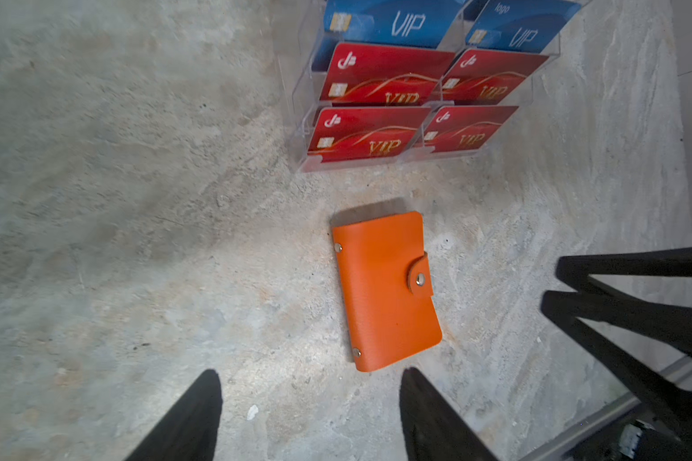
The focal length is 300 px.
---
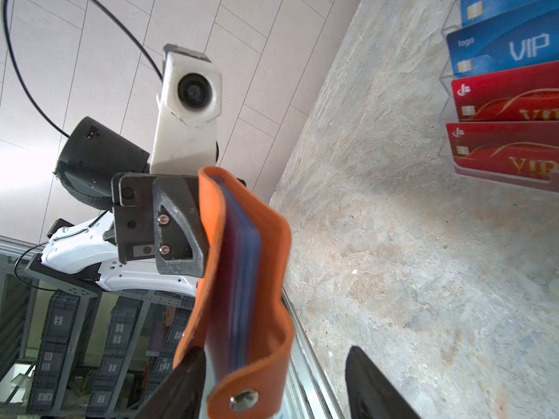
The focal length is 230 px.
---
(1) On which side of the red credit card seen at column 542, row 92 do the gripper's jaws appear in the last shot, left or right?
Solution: Left
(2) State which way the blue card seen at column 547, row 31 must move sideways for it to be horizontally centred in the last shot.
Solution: Left
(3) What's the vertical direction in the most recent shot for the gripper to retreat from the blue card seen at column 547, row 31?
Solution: Down
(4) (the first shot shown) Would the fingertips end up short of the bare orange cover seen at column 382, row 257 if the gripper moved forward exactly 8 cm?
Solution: Yes
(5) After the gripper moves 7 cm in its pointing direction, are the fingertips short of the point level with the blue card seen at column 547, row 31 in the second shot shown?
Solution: Yes
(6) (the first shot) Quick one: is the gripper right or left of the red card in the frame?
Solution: Left
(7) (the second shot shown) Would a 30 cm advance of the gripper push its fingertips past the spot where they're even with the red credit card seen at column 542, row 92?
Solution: Yes
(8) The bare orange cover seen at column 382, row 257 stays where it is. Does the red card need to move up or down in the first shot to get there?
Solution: Down
